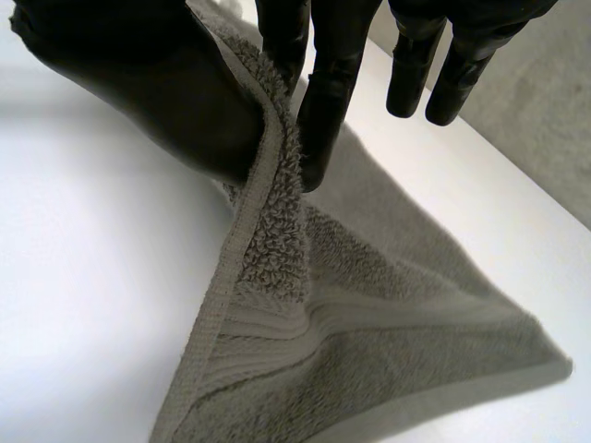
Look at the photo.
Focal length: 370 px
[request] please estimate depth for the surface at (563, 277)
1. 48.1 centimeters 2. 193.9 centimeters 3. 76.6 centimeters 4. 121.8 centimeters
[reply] 1.
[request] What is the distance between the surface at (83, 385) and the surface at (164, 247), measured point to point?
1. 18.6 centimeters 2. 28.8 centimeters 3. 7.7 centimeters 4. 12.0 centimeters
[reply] 4.
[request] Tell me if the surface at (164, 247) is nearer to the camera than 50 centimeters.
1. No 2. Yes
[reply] 2.
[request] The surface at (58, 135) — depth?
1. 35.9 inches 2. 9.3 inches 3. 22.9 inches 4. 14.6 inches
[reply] 4.
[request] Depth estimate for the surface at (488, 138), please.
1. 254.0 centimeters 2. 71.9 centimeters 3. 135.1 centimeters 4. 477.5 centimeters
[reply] 2.
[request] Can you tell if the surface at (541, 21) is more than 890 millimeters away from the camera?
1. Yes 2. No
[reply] 2.
